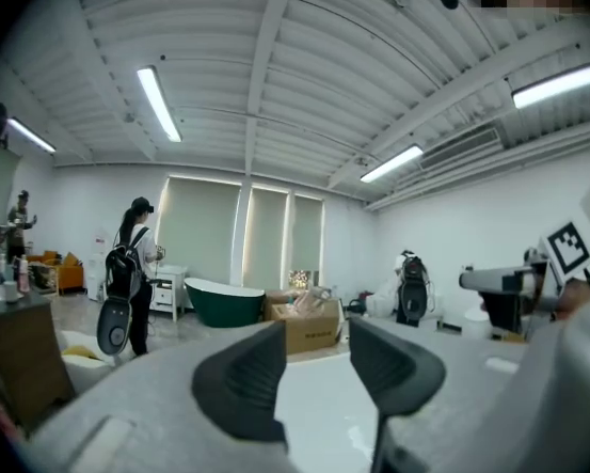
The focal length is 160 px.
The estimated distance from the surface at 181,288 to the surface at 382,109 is 405 centimetres.
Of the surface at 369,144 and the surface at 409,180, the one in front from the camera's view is the surface at 369,144.
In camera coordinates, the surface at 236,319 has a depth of 230 centimetres.
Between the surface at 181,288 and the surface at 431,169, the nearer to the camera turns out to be the surface at 431,169.
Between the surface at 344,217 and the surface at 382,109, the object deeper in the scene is the surface at 344,217.
